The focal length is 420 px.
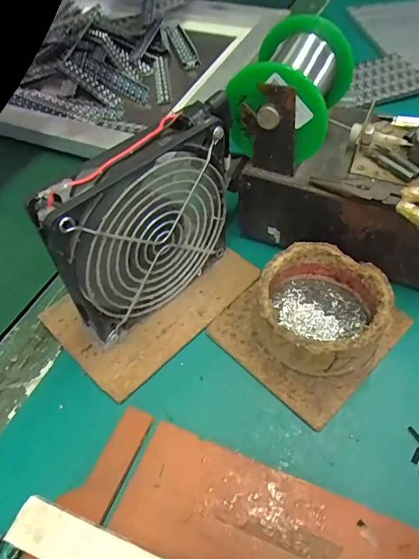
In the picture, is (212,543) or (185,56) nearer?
(212,543)

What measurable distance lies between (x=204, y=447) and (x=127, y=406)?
55 millimetres

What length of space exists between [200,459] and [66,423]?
0.088 metres

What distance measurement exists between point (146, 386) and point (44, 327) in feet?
0.305

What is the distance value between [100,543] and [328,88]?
0.316m

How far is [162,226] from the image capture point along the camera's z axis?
26.3cm

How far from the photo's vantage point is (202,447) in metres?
0.246

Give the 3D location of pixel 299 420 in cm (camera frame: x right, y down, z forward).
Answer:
(5.5, 8.7, 26.0)

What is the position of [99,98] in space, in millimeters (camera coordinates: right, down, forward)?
(-130, -213, 496)

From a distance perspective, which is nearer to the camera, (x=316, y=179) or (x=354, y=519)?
(x=354, y=519)

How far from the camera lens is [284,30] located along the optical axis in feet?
0.978

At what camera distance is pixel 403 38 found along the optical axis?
590mm

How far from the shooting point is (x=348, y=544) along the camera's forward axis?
21.5 cm

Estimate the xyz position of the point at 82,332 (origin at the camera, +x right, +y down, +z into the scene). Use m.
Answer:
(-0.091, 0.038, 0.302)

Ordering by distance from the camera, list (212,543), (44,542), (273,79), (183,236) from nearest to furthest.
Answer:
(44,542) → (212,543) → (273,79) → (183,236)

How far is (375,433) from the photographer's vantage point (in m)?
0.254

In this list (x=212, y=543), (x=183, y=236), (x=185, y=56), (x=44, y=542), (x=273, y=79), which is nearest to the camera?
(x=44, y=542)

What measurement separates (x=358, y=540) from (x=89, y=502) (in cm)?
14.2

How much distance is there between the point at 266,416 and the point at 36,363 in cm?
16.2

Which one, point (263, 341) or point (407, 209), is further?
point (263, 341)

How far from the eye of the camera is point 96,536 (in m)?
0.193

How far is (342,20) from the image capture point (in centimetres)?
60.0

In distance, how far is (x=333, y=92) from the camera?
30.9cm
